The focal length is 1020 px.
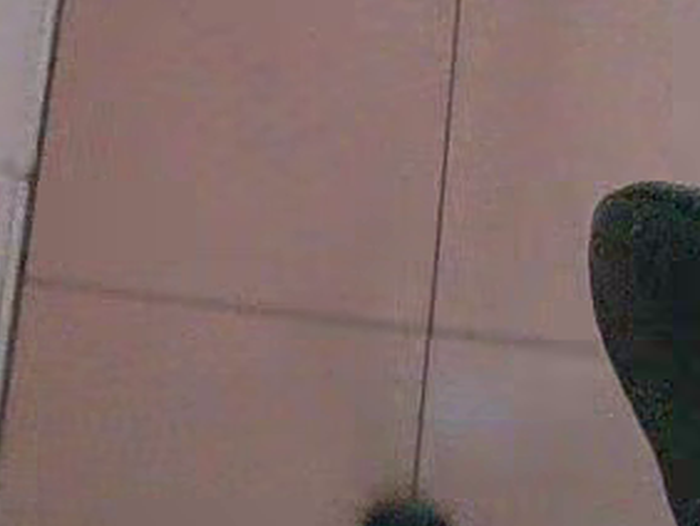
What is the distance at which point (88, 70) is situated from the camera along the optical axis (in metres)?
0.72

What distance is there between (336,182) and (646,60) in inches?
8.99

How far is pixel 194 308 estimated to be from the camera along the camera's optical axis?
70.9cm

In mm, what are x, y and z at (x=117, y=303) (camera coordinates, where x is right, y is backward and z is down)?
(-163, -710, 29)

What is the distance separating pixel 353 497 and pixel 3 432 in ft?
0.80

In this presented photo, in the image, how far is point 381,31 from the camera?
2.375ft

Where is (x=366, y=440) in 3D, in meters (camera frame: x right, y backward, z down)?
(0.009, -0.706, 0.117)

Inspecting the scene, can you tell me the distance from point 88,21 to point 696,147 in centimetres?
43.6

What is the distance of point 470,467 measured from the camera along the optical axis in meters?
0.70

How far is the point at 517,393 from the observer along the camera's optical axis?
0.70 metres

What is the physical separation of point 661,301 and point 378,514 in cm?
63.0

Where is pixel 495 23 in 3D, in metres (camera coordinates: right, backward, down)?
(0.102, -0.722, -0.169)

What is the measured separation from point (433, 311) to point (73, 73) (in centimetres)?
30.9

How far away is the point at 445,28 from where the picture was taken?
0.72 m

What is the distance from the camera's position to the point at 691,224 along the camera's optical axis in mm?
91

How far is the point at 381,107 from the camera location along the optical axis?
2.354ft

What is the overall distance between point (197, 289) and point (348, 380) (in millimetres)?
121

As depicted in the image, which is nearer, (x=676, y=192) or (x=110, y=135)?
(x=676, y=192)

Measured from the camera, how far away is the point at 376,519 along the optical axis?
0.70 m

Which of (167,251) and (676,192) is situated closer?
(676,192)
